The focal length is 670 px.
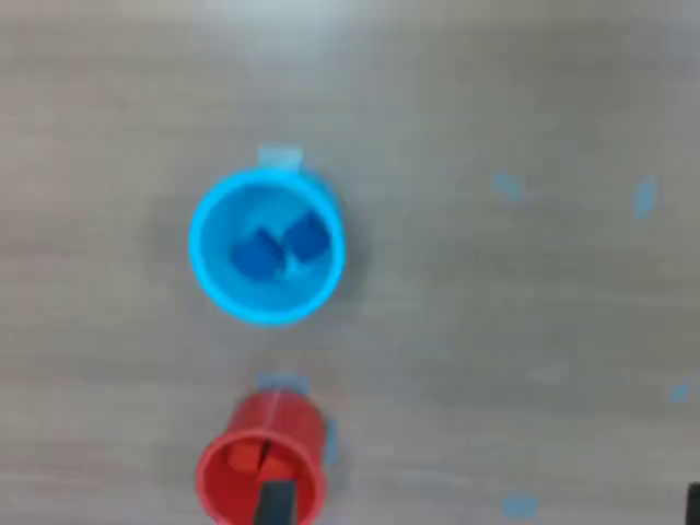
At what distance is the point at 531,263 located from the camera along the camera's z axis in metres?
0.487

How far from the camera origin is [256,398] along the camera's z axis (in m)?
0.530

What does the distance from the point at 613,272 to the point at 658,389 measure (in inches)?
4.10

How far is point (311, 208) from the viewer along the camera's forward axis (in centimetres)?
47.7

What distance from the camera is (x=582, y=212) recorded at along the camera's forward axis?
0.471 meters

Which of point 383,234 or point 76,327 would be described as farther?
point 76,327

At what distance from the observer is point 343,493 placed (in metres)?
0.570

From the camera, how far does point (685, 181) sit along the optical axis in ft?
1.503

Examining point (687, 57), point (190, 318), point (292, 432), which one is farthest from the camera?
point (190, 318)

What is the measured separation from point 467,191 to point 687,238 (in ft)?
0.512

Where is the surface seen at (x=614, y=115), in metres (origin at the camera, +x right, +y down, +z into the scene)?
(0.175, -0.099, 0.447)

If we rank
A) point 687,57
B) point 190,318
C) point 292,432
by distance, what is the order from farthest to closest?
1. point 190,318
2. point 292,432
3. point 687,57

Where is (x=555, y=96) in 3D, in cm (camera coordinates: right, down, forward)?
(13.6, -11.1, 44.5)

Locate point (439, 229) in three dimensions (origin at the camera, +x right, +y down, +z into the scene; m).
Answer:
(0.065, -0.026, 0.483)

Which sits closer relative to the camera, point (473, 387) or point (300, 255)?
point (300, 255)

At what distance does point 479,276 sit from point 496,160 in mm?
86

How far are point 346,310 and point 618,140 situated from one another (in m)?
0.225

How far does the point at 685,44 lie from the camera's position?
1.404ft

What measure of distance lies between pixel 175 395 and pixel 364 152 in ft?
0.834

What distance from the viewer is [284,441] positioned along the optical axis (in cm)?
47.1

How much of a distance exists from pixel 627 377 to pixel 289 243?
0.905 ft

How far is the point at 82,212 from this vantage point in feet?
1.642

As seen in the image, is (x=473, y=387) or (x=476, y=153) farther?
(x=473, y=387)
